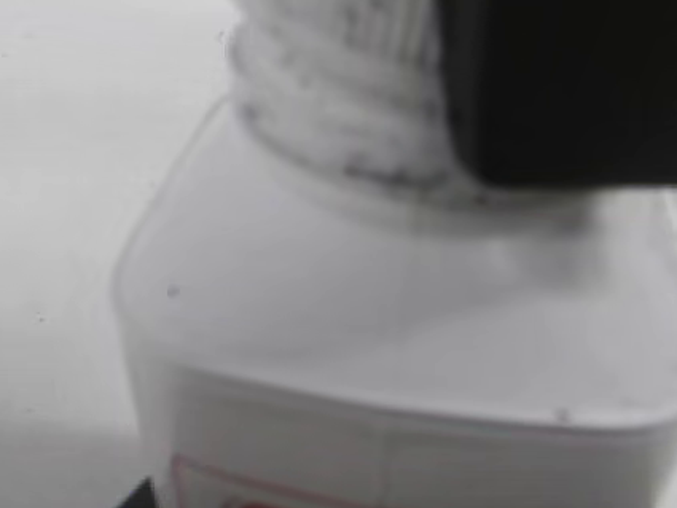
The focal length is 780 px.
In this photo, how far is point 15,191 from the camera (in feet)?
0.727

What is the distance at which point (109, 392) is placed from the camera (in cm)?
16.8

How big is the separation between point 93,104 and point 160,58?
0.039 meters

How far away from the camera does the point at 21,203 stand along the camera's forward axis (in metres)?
0.218

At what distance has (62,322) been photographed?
0.602 feet

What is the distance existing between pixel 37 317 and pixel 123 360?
0.027m

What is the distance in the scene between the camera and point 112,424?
162 mm

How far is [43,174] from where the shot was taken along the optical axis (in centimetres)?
22.9

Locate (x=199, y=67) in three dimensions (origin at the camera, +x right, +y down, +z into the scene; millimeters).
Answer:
(-50, -67, 284)

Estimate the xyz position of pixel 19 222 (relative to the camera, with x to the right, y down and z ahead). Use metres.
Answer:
(-0.085, -0.008, 0.212)

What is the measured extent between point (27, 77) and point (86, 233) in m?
0.092

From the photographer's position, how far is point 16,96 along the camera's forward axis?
0.857 feet

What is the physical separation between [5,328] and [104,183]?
0.059 meters

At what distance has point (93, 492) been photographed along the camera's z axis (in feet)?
0.491

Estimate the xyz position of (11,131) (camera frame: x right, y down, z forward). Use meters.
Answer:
(-0.100, -0.038, 0.245)

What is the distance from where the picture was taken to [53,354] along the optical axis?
6.93 inches
